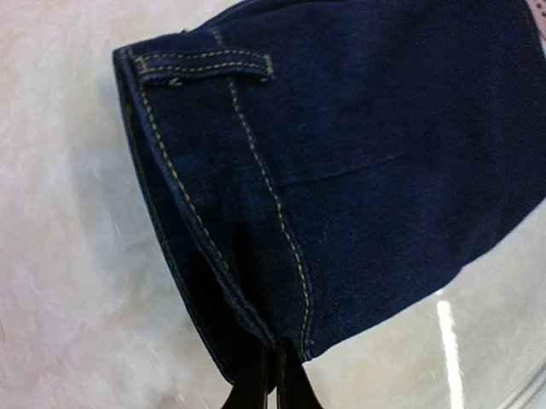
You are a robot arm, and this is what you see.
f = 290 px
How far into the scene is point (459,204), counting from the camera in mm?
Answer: 178 mm
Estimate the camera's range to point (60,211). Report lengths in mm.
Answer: 140 mm
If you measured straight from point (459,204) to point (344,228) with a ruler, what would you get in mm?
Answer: 97 mm
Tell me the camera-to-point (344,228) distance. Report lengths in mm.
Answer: 160 mm
